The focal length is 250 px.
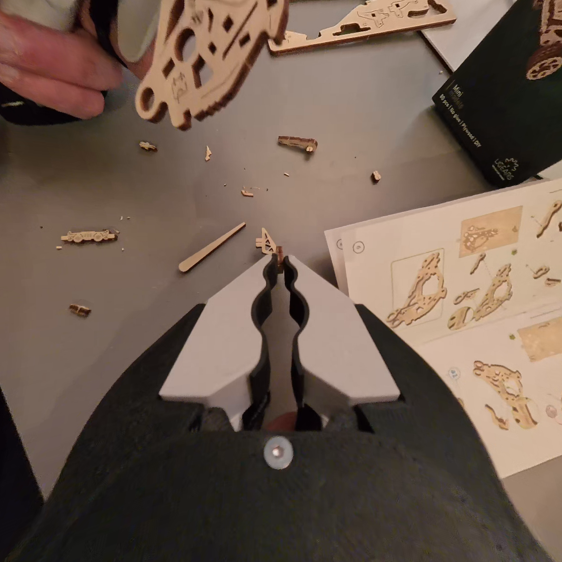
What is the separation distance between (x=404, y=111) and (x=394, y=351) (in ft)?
0.70

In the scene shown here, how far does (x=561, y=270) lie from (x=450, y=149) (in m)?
0.12

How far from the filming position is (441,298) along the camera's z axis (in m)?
0.15

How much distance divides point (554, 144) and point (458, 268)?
99 mm

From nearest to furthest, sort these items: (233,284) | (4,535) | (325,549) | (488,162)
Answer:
(325,549) < (233,284) < (4,535) < (488,162)

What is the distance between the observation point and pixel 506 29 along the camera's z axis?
150mm

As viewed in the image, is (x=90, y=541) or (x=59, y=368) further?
(x=59, y=368)

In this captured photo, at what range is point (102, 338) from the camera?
155mm

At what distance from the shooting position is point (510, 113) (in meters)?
0.16

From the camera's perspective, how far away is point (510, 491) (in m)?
0.15

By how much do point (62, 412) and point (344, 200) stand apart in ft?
0.74

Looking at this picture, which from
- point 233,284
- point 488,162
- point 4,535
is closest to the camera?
point 233,284

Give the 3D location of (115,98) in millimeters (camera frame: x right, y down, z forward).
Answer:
(-125, -138, 187)

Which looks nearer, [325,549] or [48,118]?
[325,549]

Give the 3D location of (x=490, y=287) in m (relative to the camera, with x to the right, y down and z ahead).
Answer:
(0.133, 0.004, 0.157)

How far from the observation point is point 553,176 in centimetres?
19.5

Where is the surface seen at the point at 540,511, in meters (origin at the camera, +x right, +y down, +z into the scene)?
(0.157, 0.139, 0.151)

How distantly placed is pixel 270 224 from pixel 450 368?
0.15 metres

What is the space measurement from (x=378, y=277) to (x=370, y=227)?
0.093ft

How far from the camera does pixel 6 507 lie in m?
0.14

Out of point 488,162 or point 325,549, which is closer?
point 325,549

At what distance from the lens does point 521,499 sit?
5.97 inches

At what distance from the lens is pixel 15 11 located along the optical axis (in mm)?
117
